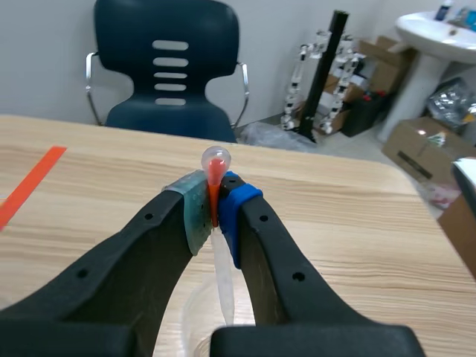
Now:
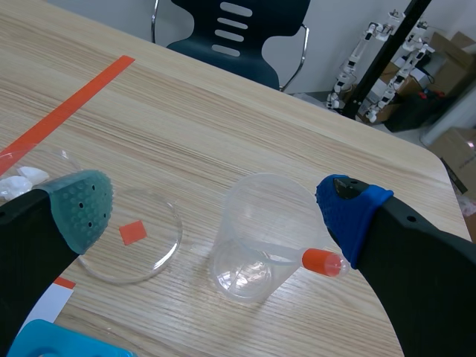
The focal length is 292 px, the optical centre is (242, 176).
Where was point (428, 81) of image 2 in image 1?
[367, 84]
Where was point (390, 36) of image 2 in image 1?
[322, 53]
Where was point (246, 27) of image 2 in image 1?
[185, 75]
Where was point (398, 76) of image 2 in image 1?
[340, 86]
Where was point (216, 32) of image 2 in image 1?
[156, 86]
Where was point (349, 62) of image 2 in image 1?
[293, 84]
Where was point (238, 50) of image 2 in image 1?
[183, 99]
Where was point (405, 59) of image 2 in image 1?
[342, 68]
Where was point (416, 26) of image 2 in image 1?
[342, 40]
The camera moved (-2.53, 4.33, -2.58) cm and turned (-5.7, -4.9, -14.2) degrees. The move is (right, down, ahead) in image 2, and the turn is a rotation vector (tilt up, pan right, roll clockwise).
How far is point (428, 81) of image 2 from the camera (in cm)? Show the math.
In image 1: (367, 84)
Lens distortion: small
With the camera's turn undone = (367, 84) rotated by (5.7, 4.9, 14.2) degrees = (427, 86)
Disparity in y = 86 - 81 = 5 px, too small to triangulate
Estimated depth ~ 186.0 cm
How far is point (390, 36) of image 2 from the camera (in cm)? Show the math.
In image 1: (322, 53)
Lens distortion: small
With the camera's turn undone = (322, 53) rotated by (5.7, 4.9, 14.2) degrees = (388, 42)
Disparity in y = 42 - 36 = 6 px, too small to triangulate
Estimated depth ~ 143.3 cm
